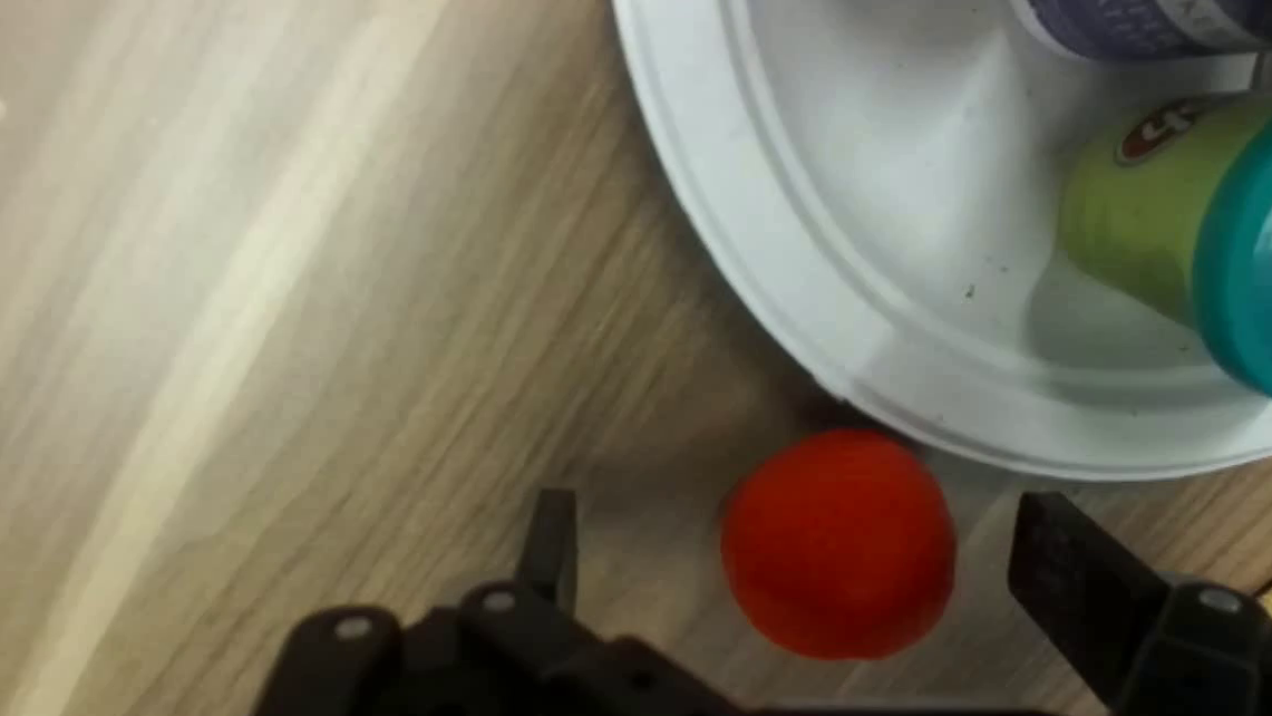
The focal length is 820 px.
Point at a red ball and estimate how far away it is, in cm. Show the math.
Pixel: (841, 544)
Endpoints: (790, 448), (892, 653)
Size in pixels = √((892 − 790)² + (653 − 448)²) = 229 px
Actual size ≈ 4.1 cm
Distance from the camera = focal length × actual size / size in pixels = 820 × 4.1 / 229 = 14.7 cm
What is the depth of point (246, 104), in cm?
14.6
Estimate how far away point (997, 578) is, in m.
0.194
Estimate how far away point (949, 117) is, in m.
0.155
